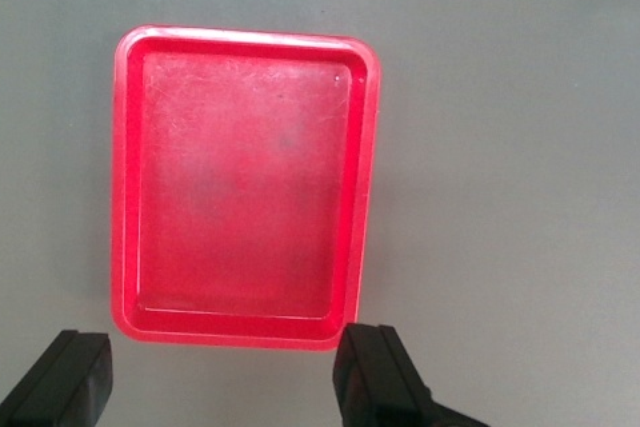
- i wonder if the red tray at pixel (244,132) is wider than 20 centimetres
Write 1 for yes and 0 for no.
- 1
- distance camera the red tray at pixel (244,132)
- 0.552 metres.
